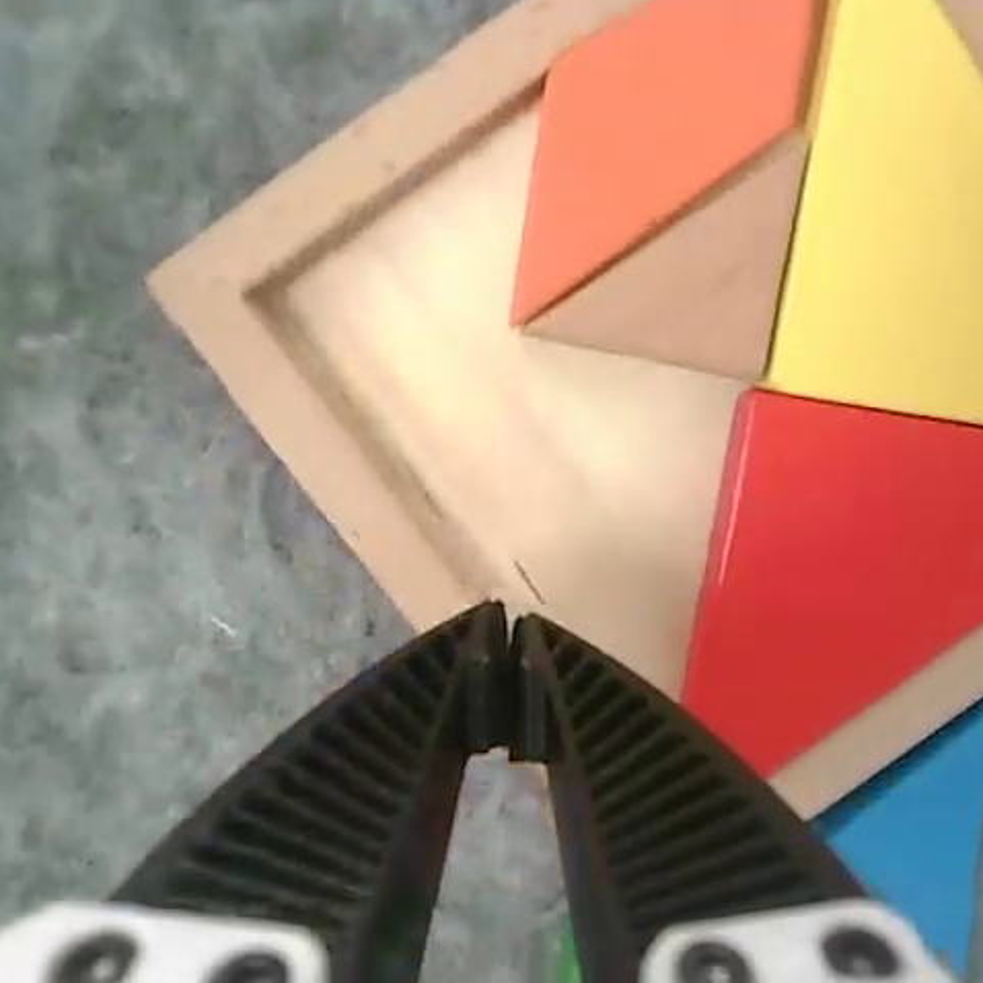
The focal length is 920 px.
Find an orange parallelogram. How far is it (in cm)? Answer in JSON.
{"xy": [661, 120], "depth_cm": 13.2}
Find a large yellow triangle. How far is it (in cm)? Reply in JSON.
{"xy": [949, 243], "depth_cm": 13.6}
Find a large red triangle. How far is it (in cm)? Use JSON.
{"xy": [887, 539], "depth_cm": 14.0}
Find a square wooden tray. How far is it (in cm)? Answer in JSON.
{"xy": [342, 397], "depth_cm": 13.9}
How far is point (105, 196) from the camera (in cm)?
13.8
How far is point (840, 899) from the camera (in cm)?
8.0
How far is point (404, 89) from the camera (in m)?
0.13
